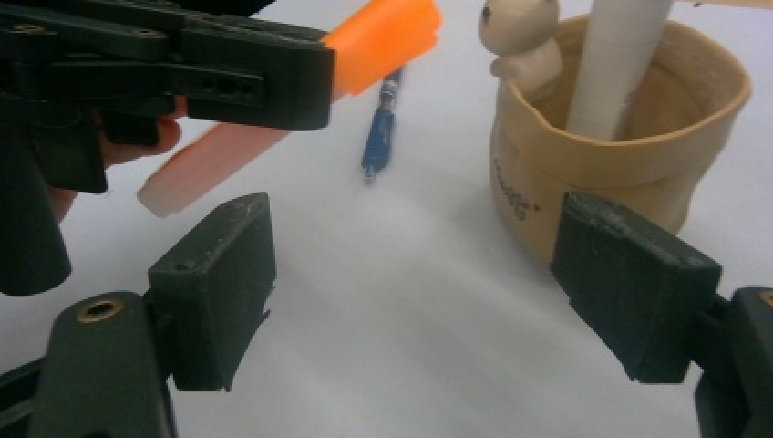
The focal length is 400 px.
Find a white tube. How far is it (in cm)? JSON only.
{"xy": [626, 22], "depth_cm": 12.7}
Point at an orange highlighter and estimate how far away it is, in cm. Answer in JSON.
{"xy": [385, 35], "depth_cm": 11.3}
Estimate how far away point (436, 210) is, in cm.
21.0
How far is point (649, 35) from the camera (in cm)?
13.0
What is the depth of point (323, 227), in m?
0.220
